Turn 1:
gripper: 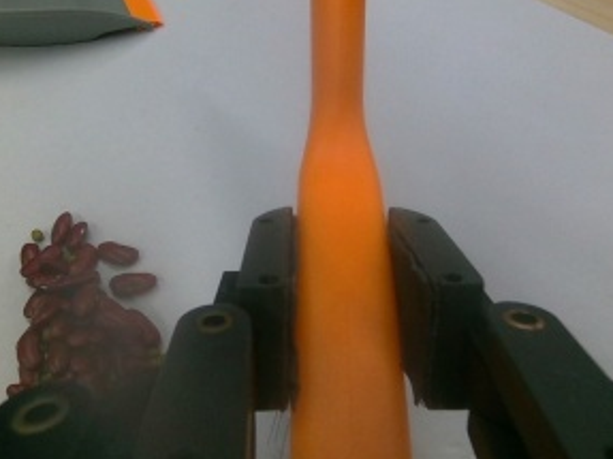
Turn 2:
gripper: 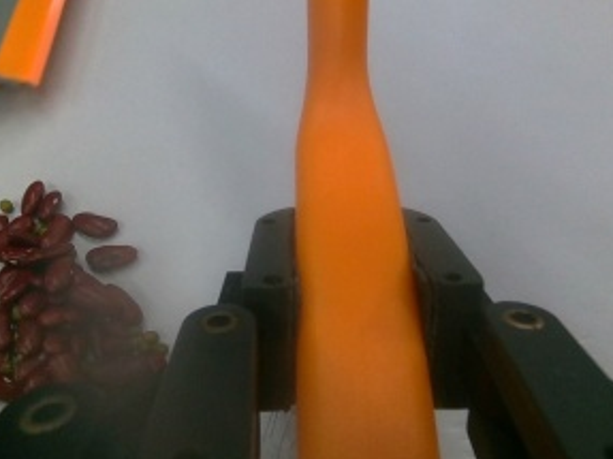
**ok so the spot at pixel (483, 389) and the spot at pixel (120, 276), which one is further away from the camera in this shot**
The spot at pixel (120, 276)

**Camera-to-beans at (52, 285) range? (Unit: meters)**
Around 0.142 meters

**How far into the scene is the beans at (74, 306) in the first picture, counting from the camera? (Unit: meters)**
Around 0.160 meters

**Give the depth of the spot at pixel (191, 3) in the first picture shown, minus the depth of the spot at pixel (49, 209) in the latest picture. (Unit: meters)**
0.119 meters

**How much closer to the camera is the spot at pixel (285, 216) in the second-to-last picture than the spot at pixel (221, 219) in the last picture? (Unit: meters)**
0.063 meters

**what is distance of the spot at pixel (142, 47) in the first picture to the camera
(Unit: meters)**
Around 0.258 meters

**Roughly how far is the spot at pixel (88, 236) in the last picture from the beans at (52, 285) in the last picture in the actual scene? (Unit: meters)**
Around 0.028 meters

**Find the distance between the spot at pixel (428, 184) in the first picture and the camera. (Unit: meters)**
Around 0.206 meters

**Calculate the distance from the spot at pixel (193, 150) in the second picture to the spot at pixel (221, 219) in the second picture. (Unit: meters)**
Around 0.036 meters

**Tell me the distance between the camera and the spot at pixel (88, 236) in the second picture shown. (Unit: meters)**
Around 0.165 meters

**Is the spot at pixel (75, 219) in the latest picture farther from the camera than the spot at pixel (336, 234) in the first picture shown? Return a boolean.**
True

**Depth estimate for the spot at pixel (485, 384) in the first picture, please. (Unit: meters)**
Around 0.070 meters

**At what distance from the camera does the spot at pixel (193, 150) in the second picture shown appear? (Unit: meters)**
Around 0.188 meters

